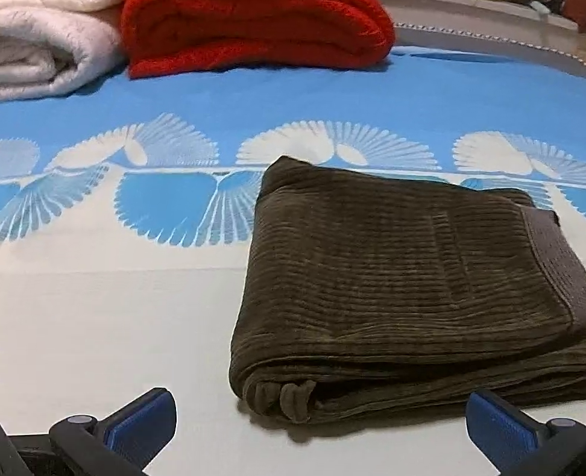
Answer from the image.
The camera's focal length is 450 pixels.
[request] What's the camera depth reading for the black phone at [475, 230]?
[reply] I can't spot any black phone.
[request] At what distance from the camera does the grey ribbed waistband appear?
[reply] Roughly 31.7 cm from the viewpoint.
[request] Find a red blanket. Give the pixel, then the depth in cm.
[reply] [252, 9], 80.2 cm
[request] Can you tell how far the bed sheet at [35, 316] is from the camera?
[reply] 37.4 cm, roughly.
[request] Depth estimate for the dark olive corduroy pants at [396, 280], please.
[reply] That's 34.1 cm.
